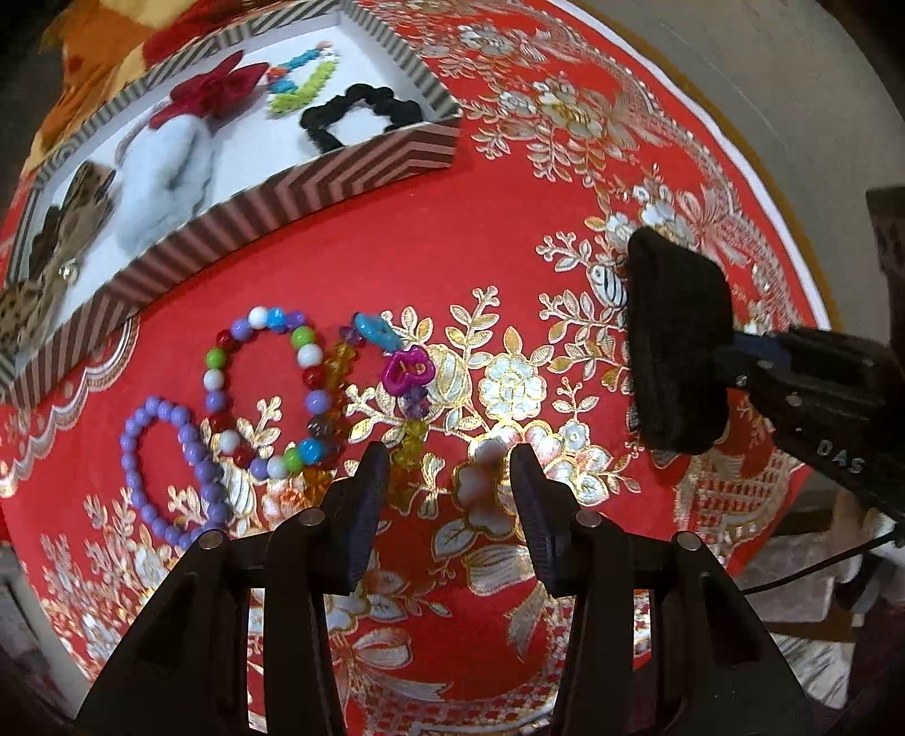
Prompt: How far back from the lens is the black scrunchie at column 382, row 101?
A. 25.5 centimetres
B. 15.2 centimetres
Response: B

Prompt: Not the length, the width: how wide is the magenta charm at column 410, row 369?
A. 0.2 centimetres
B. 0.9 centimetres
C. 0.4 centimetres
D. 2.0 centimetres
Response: D

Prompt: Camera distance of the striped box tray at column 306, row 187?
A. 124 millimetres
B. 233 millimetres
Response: A

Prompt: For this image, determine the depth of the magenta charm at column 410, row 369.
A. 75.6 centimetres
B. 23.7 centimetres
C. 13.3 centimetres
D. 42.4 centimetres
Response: C

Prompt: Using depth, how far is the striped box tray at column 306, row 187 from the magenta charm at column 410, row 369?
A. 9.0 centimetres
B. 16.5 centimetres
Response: A

